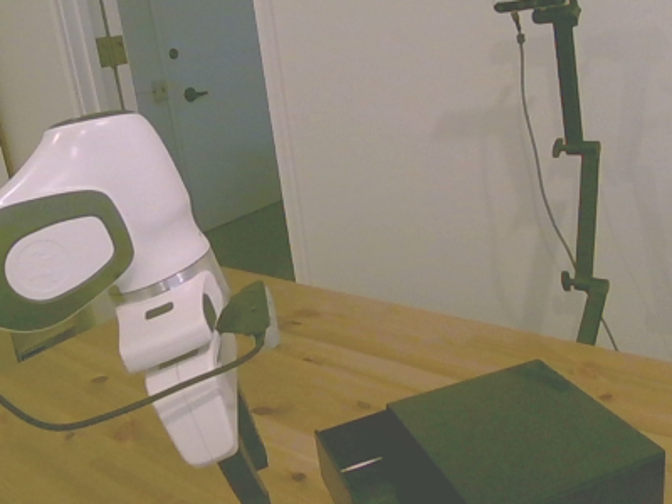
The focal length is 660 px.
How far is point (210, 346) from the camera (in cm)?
46.9
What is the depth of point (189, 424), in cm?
45.0
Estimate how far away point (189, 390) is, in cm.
44.9
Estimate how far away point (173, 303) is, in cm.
48.0
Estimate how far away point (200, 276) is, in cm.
50.2
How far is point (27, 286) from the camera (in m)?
0.418
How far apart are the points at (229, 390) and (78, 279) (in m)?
0.153
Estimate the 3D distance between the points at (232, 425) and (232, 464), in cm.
5.2
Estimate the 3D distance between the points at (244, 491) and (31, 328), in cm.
21.5
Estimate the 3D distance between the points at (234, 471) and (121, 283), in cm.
17.2
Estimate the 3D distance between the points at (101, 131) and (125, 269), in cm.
9.9
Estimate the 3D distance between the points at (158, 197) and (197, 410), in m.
0.154
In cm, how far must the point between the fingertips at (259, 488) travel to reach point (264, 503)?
4.7
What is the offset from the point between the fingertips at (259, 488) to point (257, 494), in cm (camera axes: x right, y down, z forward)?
0.3, -1.7, -5.0
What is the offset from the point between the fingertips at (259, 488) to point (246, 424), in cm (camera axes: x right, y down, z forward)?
-1.5, -4.7, 2.5
